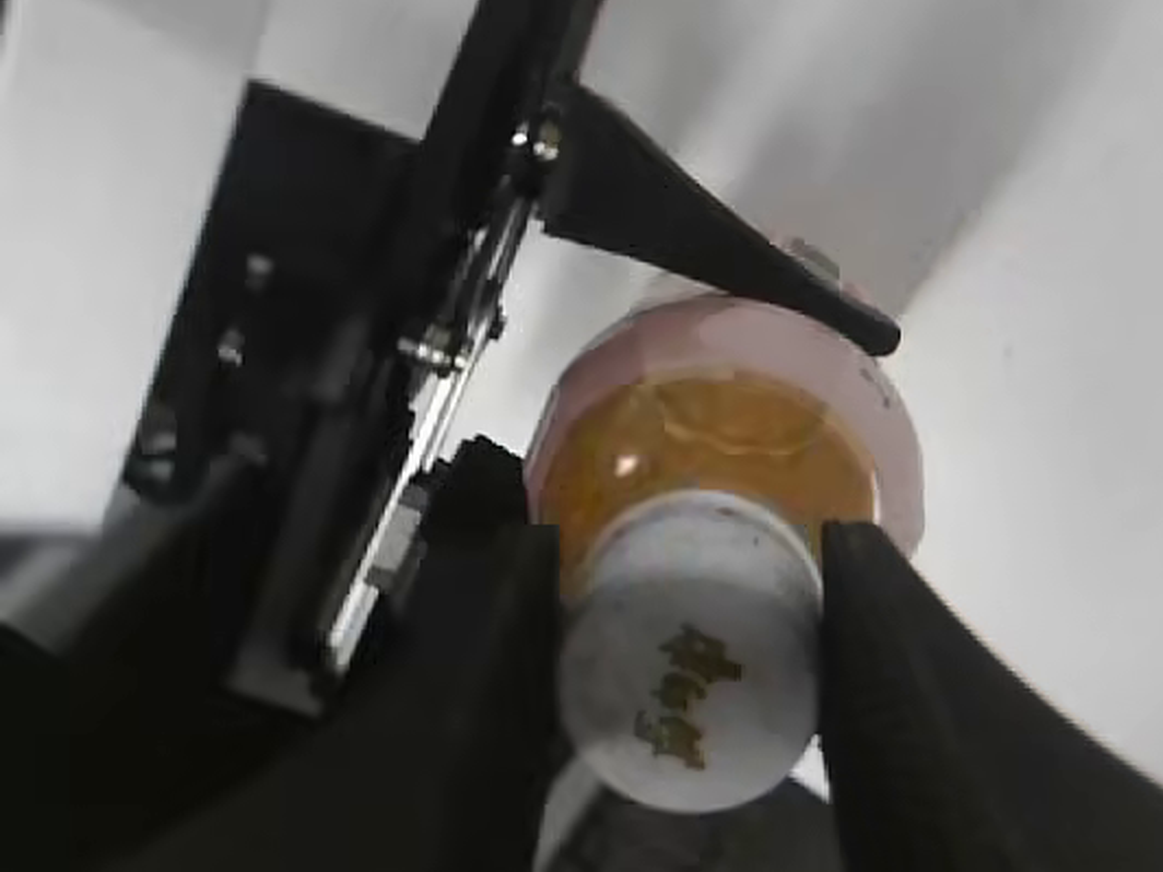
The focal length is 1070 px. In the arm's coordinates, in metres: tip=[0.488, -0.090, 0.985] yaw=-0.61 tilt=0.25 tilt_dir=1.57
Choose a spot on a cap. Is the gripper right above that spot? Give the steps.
Cap: pixel (689, 685)
Where the gripper would land: (694, 604)
Error right in the picture: about 0.001 m
Error up in the picture: about 0.000 m
Picture right, in the arm's axes = (cos(yaw), sin(yaw)) = (cos(-0.61), sin(-0.61)) = (0.820, -0.573)
Picture up, in the arm's axes = (-sin(yaw), cos(yaw)) = (0.573, 0.820)
Move = error right * picture right + error up * picture up = 0.001 * (0.820, -0.573) + 0.000 * (0.573, 0.820) = (0.001, -0.001) m
Goal = tip + move = (0.488, -0.090) + (0.001, -0.001) = (0.489, -0.091) m
Length of the move = sqrt(0.001^2 + (-0.001)^2) = 0.001 m
Lined up (within 0.02 m)? 0.001 < 0.02, so yes
